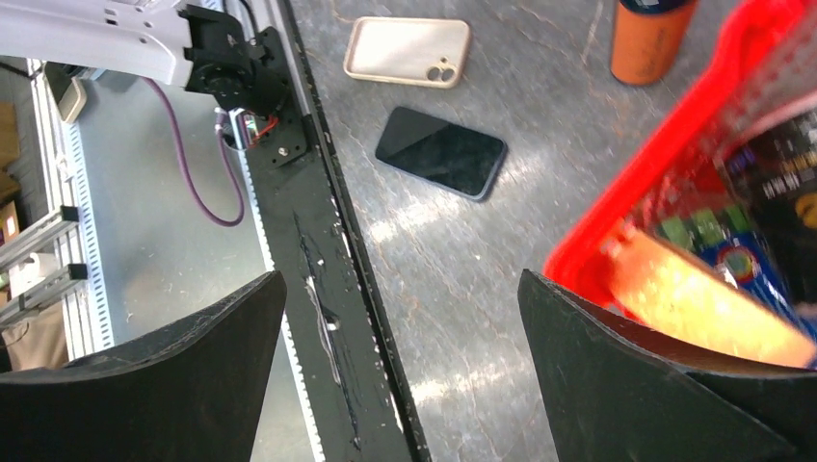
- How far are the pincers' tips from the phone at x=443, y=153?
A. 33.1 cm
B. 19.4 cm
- A
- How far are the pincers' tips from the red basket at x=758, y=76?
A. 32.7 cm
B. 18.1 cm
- B
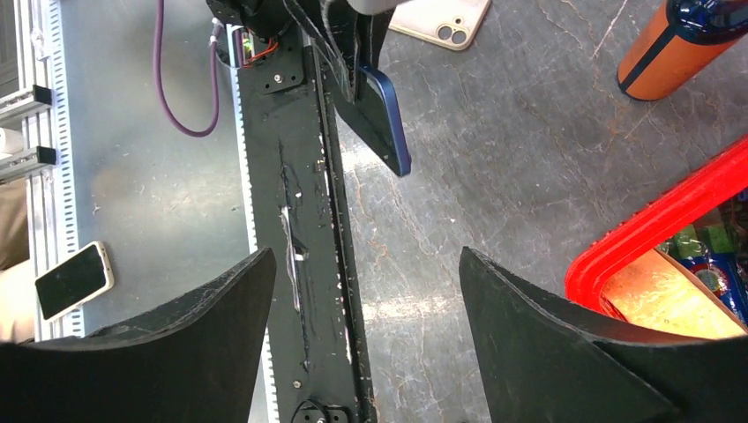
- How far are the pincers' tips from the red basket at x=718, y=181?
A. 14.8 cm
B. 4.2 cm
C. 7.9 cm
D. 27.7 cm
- A
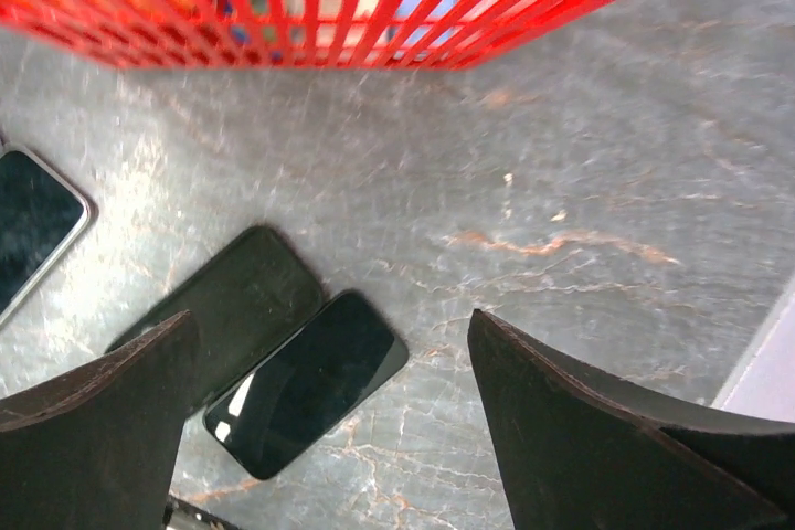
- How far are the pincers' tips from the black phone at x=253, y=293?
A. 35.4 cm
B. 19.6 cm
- B
